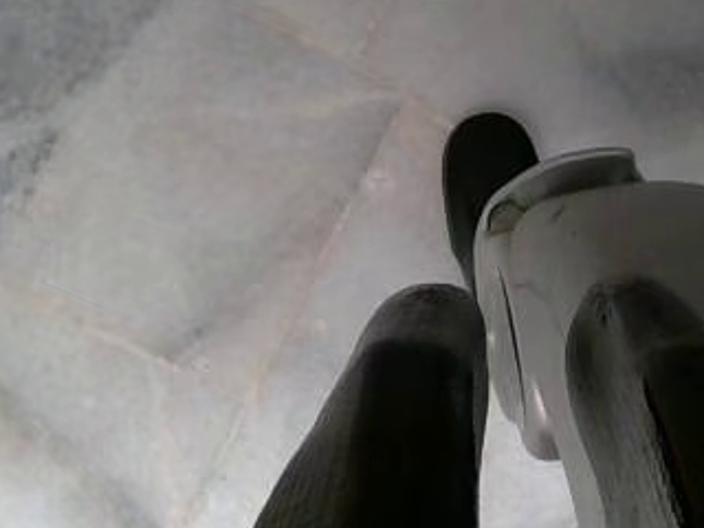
1. Depth of pixel x=289, y=350 from the viewer in millimetres? Roughly is fine. Spell it out.
Six hundred fifty-one millimetres
2. Camera-to-pixel x=223, y=45 range in millimetres? Roughly is fine. Spell it out.
Six hundred twenty-nine millimetres
3. I want to know how far pixel x=289, y=350 is from pixel x=185, y=152. Use millimetres. Roughly is fine. Spell it out.
One hundred fifty-seven millimetres
4. Looking at this photo, what's the depth of pixel x=535, y=188 in millimetres? Roughly is fine. Spell it out.
Three hundred fifty-five millimetres
5. How far is pixel x=161, y=298 to pixel x=234, y=445 in millimetres? Roughly is fine. Spell it out.
One hundred eighteen millimetres
6. What's the camera depth reading for pixel x=234, y=445 in millimetres? Roughly is fine. Spell it out.
Six hundred sixty-three millimetres
7. How far does pixel x=674, y=166 lie from the point of view of this shot in millimetres? Roughly is fine. Spell it out.
Six hundred eleven millimetres
8. Where along the depth axis is pixel x=185, y=152, counting from the camera in millimetres? Roughly is fine. Spell it out.
Six hundred forty-two millimetres
